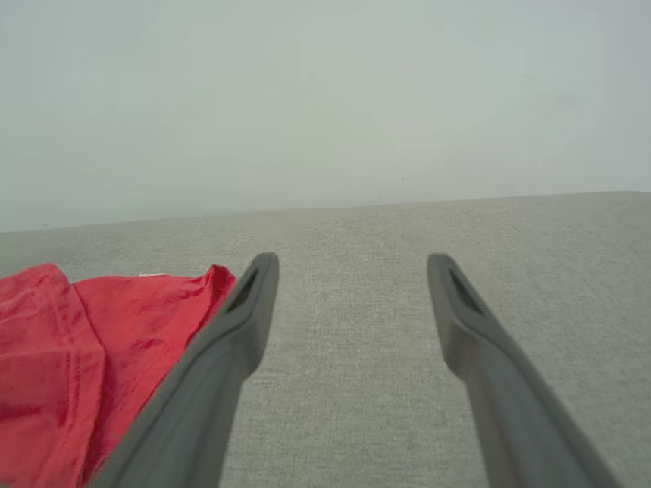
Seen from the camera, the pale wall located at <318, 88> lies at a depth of 525 mm.
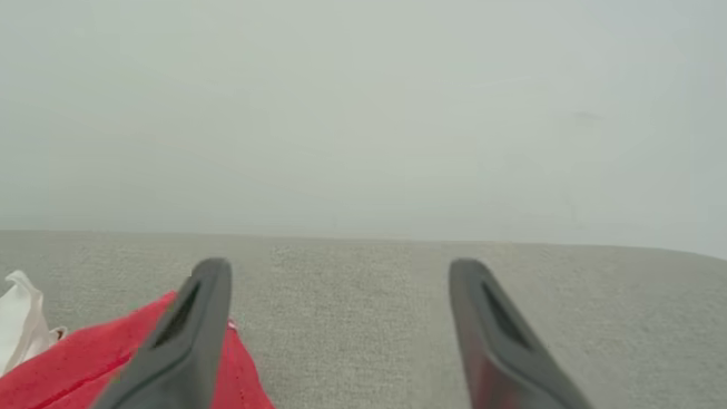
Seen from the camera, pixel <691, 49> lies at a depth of 570 mm.
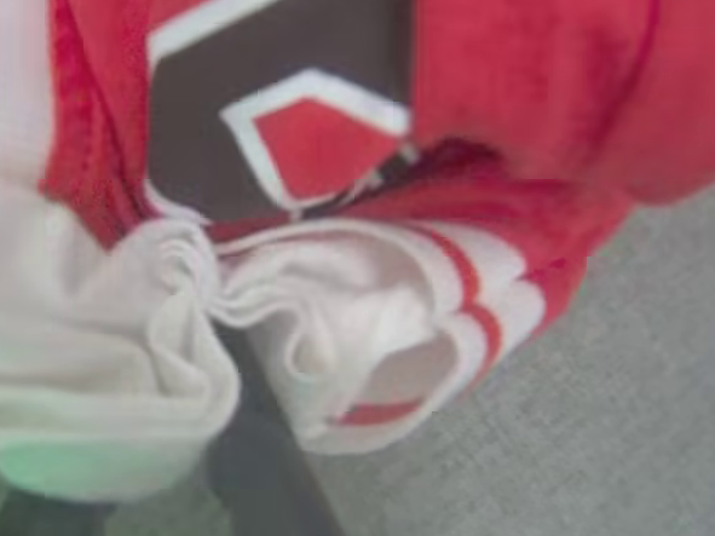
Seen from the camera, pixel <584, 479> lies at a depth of 123 mm.
